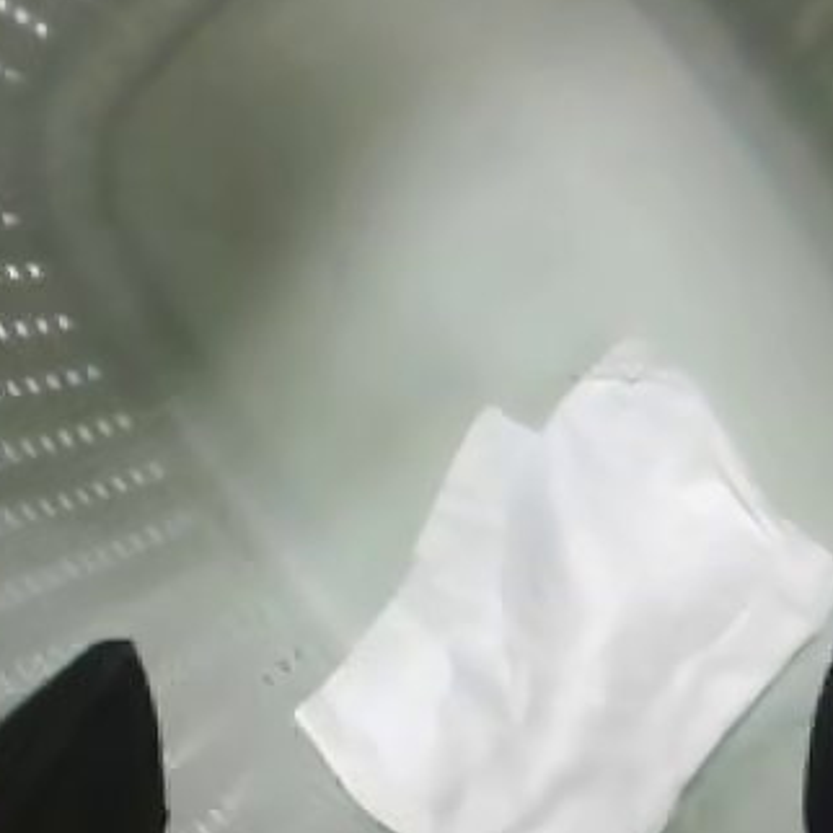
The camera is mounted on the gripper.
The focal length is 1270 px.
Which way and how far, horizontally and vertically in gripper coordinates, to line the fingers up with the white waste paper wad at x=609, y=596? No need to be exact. It's 3 cm right and 7 cm down in the gripper's frame.
